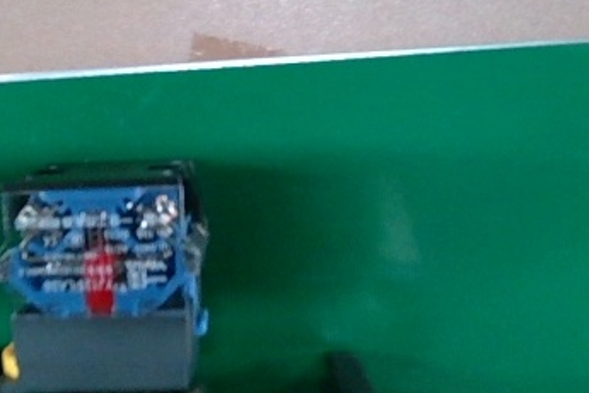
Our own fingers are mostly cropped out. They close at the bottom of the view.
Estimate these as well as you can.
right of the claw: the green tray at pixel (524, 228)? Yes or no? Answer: Yes
